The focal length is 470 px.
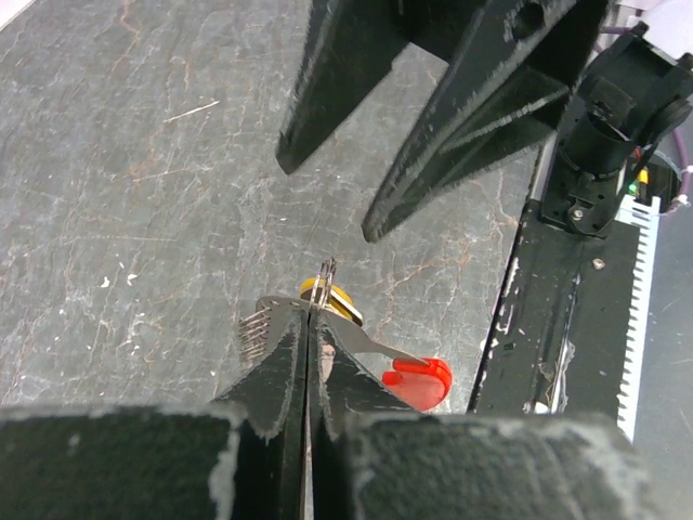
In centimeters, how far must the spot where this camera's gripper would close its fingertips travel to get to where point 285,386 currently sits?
6.1

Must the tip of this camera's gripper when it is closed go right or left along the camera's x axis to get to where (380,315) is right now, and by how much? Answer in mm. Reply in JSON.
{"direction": "right", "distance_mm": 43}

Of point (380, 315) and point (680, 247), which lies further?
point (680, 247)

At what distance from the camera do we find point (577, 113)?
1.770 ft

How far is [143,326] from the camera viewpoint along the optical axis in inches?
16.33

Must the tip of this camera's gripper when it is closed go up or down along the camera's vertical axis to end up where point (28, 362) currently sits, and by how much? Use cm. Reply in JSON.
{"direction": "down", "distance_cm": 7.1}

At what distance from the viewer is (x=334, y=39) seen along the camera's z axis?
153 mm

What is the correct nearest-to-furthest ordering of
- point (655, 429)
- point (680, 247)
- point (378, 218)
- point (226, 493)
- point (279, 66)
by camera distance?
point (226, 493) < point (378, 218) < point (655, 429) < point (680, 247) < point (279, 66)

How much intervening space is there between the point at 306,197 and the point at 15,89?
393 mm

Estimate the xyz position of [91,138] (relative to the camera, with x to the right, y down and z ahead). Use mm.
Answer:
(-291, -139, 512)

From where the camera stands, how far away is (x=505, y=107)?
152 mm

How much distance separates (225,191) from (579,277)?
0.36 m

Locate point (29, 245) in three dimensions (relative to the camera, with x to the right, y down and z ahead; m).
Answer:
(-0.317, -0.015, 0.445)

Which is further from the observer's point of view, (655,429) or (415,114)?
(415,114)

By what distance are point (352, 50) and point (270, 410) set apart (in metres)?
0.13

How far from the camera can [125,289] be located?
0.43m

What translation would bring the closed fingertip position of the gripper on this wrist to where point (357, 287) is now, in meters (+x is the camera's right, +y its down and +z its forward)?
(0.022, 0.007, 0.299)

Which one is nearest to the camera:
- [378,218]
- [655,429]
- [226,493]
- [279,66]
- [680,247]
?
[226,493]

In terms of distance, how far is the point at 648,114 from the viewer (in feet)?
1.36

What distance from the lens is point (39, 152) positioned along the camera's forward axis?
19.65 inches

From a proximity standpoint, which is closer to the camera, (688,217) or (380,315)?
(380,315)

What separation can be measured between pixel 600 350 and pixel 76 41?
705mm

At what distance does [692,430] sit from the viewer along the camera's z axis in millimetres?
405

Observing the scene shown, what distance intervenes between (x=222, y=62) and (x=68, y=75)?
19.1cm

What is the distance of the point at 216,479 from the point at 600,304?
48.9cm

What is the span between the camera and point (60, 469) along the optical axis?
3.0cm

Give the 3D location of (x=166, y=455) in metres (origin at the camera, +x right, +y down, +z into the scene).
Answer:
(-0.012, 0.013, 0.031)
